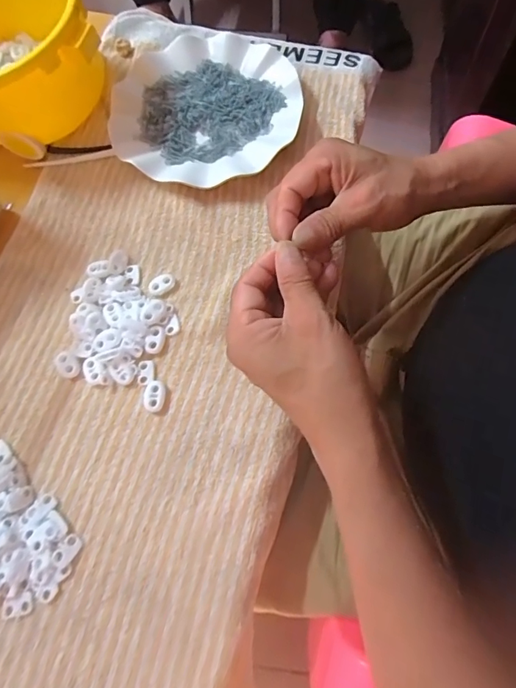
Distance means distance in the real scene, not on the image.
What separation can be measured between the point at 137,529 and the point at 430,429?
22.0 cm

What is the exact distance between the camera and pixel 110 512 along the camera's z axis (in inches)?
13.83

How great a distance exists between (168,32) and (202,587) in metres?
0.52

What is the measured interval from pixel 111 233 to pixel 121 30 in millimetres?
257

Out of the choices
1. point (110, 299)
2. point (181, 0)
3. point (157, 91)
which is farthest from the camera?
point (181, 0)

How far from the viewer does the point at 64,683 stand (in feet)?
1.10

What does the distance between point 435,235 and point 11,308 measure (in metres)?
0.38

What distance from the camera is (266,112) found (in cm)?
39.1

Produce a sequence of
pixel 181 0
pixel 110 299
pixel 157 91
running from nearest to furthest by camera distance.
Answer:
pixel 110 299 < pixel 157 91 < pixel 181 0

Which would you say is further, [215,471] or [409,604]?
[215,471]

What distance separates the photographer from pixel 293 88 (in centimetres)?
38.5

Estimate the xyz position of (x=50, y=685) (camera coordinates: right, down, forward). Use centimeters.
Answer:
(-12.2, 19.8, 33.6)

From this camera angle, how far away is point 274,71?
0.40 m

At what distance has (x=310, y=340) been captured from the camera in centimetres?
25.1

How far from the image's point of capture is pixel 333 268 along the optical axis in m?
0.30

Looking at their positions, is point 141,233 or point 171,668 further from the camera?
point 141,233

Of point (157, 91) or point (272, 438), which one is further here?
point (157, 91)

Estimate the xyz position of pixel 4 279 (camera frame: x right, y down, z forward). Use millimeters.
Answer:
(-211, -61, 387)

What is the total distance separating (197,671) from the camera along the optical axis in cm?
32.8

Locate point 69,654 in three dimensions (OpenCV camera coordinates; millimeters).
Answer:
(-113, 183, 337)

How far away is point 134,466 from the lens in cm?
35.5

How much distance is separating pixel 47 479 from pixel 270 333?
0.21 metres

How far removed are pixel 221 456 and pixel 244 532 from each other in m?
0.05
